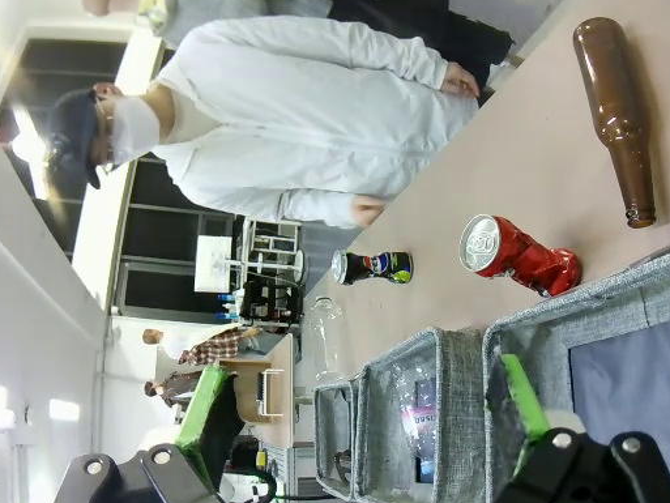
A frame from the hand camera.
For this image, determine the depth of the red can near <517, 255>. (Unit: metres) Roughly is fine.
0.39 m
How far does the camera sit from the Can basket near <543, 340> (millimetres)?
433 mm
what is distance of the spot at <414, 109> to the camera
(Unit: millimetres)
928 mm
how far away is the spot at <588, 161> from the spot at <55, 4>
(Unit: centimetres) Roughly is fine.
599 cm
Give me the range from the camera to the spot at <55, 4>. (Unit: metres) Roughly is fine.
4.35 m
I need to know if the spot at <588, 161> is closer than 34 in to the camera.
yes
